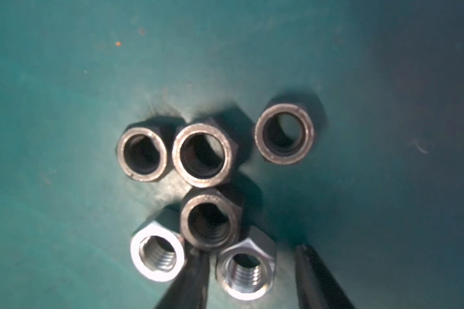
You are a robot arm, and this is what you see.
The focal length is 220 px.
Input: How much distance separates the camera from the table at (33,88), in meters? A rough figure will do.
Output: 0.10 m
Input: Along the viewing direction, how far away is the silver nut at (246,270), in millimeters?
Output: 96 mm
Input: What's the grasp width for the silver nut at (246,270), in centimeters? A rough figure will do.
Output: 3 cm
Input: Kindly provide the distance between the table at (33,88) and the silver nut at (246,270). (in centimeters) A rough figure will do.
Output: 12 cm
